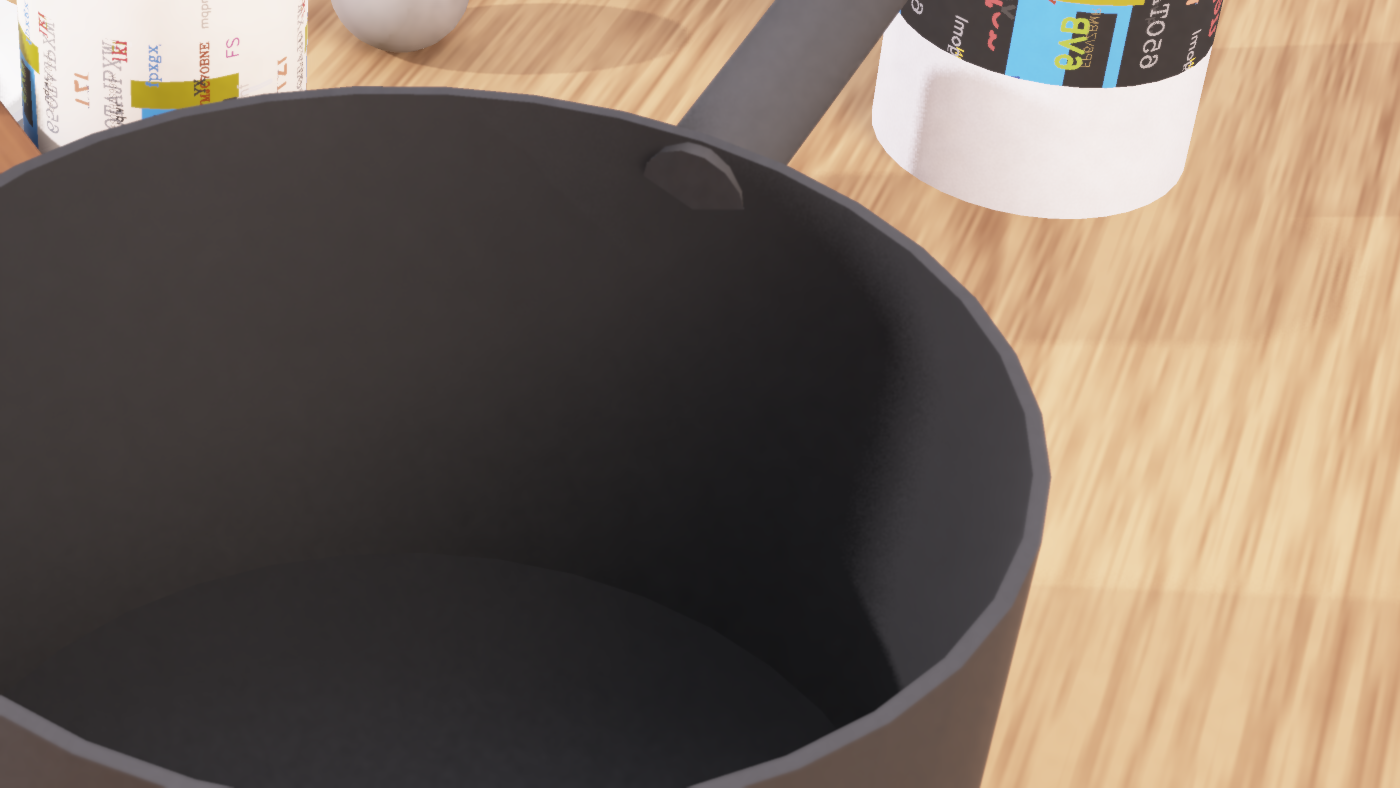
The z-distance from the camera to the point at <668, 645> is 57.6 cm.
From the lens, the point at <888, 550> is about 52.9 cm away.
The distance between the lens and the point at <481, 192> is 54.3 cm.
